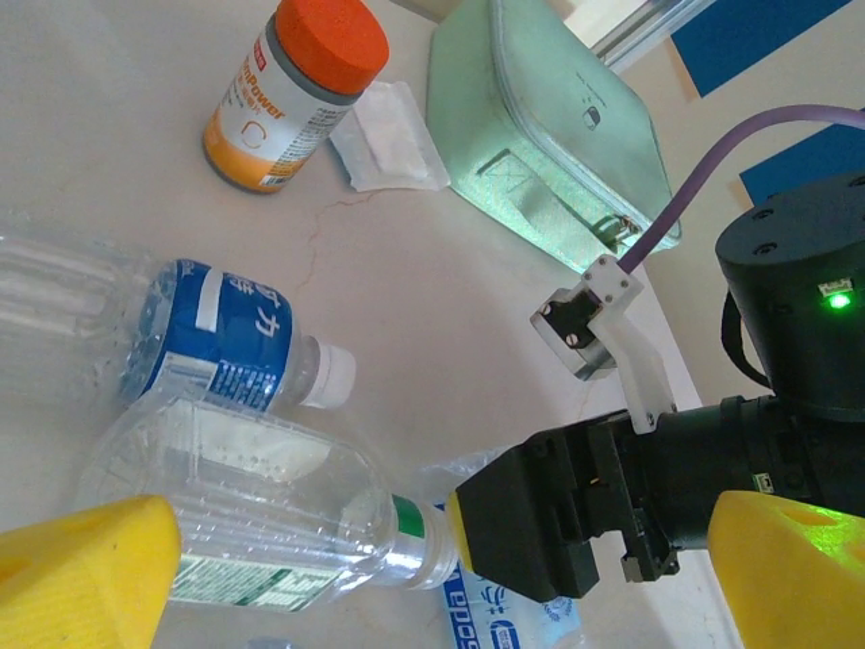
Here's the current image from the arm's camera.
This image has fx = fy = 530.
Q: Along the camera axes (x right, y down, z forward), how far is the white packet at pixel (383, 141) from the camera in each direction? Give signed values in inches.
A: (-1.5, -5.3, 15.6)
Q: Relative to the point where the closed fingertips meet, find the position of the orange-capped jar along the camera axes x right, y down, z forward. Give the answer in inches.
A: (-2.0, -6.0, 5.3)
